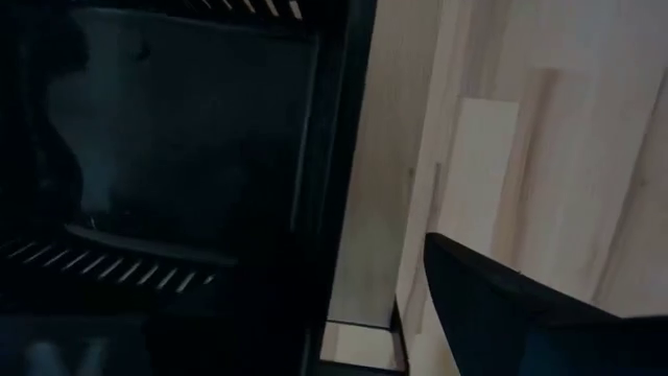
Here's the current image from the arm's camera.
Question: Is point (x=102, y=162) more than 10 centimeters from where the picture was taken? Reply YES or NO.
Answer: YES

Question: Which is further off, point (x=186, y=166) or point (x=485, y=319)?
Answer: point (x=186, y=166)

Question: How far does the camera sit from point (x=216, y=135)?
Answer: 21.5 centimeters

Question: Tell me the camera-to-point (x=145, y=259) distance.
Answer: 21.0 centimeters

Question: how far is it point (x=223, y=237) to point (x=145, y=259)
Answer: 4.8 centimeters

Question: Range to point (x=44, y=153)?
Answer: 21.9 centimeters

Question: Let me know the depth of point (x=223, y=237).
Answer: 22.3 centimeters

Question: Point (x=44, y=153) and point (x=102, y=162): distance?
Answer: 3.9 centimeters

